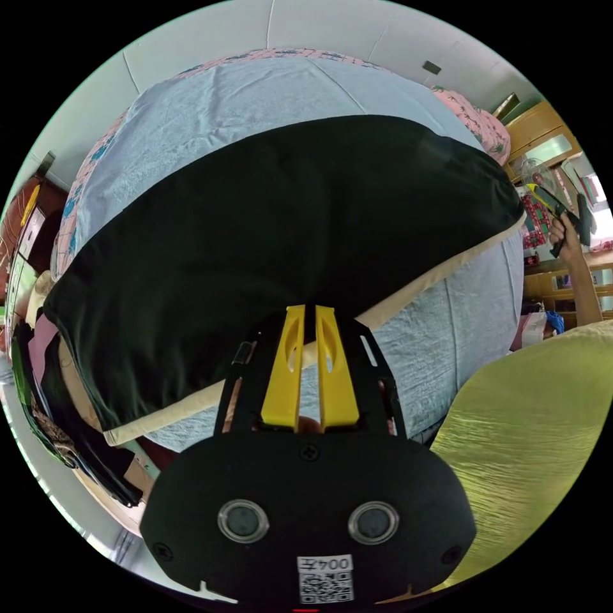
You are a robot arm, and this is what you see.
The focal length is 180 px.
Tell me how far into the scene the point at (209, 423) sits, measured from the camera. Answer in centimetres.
~20.3 cm

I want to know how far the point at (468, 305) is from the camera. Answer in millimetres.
~268 mm

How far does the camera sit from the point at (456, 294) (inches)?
~10.4 in

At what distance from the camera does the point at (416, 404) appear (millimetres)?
~249 mm

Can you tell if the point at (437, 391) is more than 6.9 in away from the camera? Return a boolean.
true

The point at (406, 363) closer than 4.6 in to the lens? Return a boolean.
false

